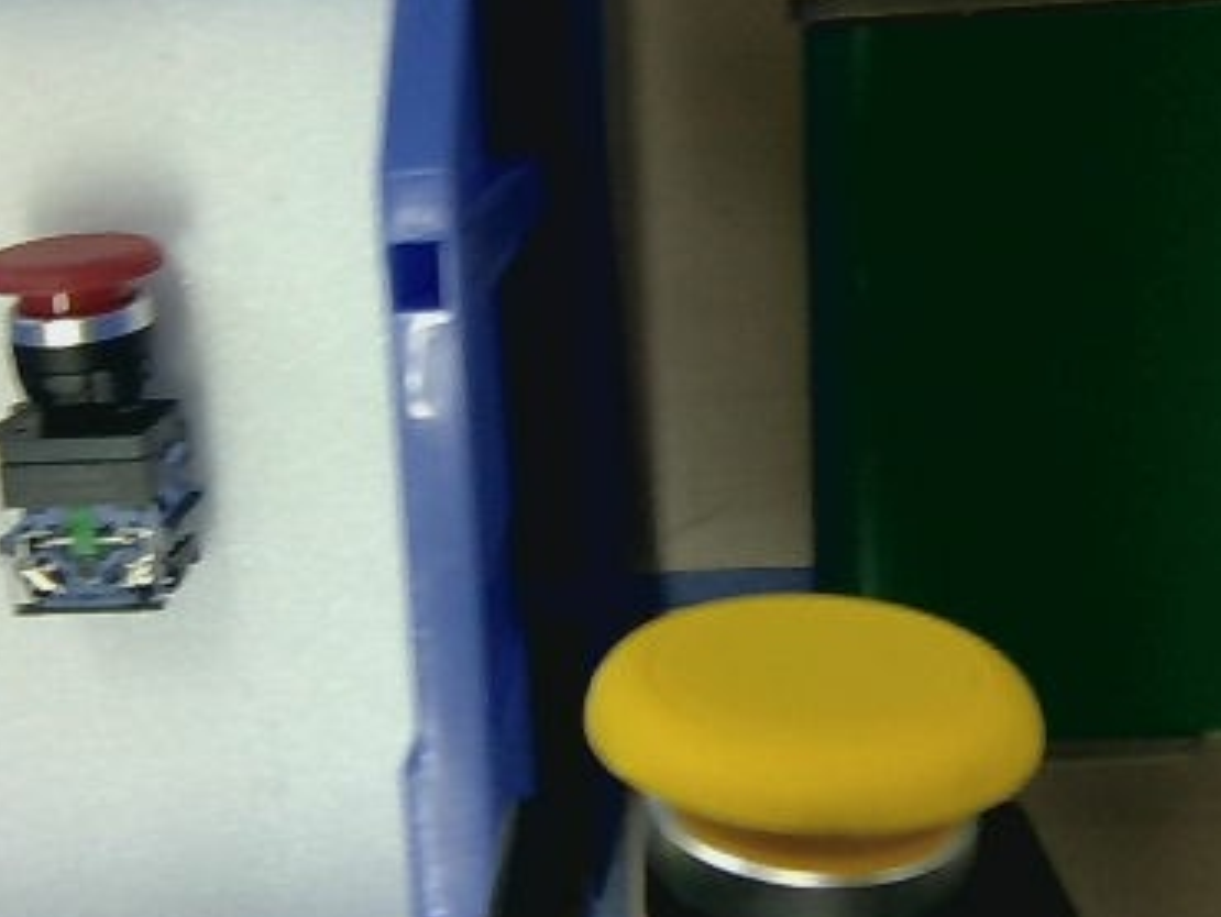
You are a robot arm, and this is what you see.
Is the claim 'the yellow-capped button located at x=816, y=730 is not on the left side of the photo' correct?
yes
If you nudge a selection box from the red-capped button located at x=61, y=275 to the yellow-capped button located at x=816, y=730 on this image using arrow keys, do you press right or left?
right
If detections are sorted by top-left-origin y in ascending order, which comes first, the red-capped button located at x=61, y=275 or the yellow-capped button located at x=816, y=730?
the red-capped button
